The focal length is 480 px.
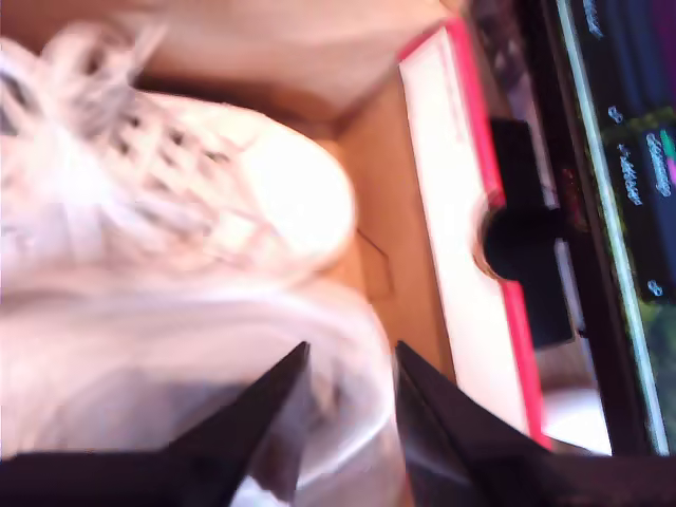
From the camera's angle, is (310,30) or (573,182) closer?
(310,30)

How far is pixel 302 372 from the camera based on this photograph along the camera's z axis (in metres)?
0.112

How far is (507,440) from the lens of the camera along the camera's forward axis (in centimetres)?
8.2

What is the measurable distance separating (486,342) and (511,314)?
0.061ft

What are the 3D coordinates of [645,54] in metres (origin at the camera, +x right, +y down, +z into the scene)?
(0.133, -0.088, 0.212)

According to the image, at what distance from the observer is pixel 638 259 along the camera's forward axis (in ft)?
0.723

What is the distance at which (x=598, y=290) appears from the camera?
23.3 centimetres

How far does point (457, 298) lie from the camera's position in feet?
0.747

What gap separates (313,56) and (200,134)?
0.066 meters

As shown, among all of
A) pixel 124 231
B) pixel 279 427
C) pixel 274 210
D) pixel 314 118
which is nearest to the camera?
pixel 279 427

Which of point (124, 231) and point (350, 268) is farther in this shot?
point (350, 268)

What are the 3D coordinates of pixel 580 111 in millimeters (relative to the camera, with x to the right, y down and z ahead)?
(115, -69, 235)

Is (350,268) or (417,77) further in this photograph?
(350,268)

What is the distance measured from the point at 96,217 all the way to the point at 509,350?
173 millimetres

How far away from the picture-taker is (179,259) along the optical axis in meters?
0.194

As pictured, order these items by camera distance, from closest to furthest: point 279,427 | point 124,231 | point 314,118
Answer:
point 279,427 → point 124,231 → point 314,118

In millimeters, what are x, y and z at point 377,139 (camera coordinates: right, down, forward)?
(19, -66, 276)

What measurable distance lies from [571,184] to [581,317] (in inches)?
2.61

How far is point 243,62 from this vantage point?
0.223 m

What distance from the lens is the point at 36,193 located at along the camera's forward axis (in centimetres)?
16.8

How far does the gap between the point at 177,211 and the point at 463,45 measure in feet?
0.474

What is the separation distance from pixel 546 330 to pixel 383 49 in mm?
264

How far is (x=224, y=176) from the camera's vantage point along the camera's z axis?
206 mm
